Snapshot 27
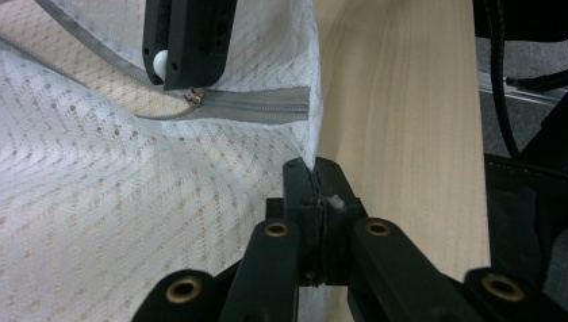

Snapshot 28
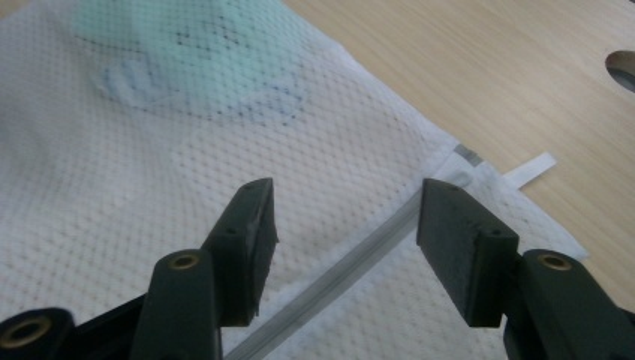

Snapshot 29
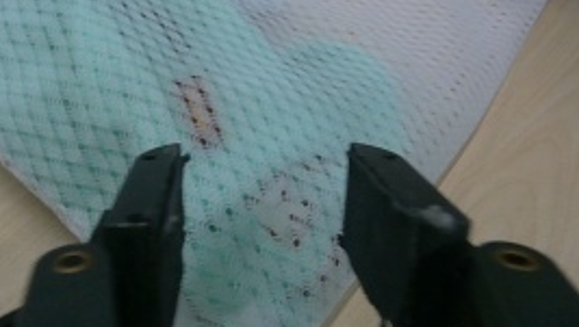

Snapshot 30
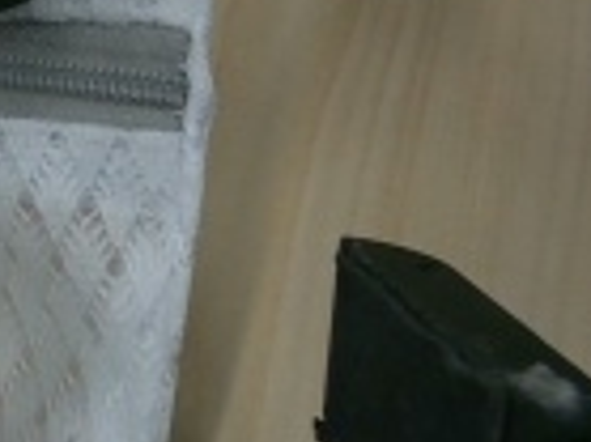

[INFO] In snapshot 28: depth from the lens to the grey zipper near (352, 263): 0.177 m
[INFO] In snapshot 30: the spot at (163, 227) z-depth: 0.117 m
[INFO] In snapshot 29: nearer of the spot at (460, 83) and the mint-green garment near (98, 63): the mint-green garment near (98, 63)
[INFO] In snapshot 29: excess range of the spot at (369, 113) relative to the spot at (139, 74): 0.034 m
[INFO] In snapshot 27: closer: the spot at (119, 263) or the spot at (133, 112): the spot at (119, 263)
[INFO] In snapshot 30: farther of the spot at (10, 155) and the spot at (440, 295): the spot at (10, 155)
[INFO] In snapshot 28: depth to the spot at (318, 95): 0.222 m
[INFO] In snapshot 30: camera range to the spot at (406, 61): 0.186 m
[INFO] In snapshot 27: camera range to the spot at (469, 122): 0.142 m
